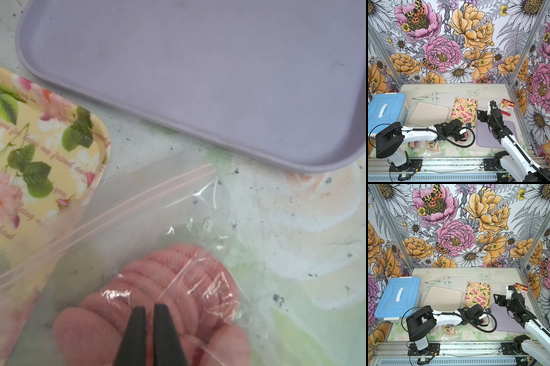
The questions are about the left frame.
* **camera-to-ziploc bag at [151, 208] distance:** 15.0 cm
* **more distant: the spot at pixel [157, 176] or the spot at pixel [196, 364]:** the spot at pixel [157, 176]
* **farther from lens, the spot at pixel [347, 91] or the spot at pixel [21, 314]:** the spot at pixel [347, 91]
* **the spot at pixel [136, 109] distance from lens:** 15.2 cm
* **viewer distance to the purple tray at [210, 53]:** 16.7 cm
* **distance from camera to the spot at pixel [151, 29]:** 17.0 cm
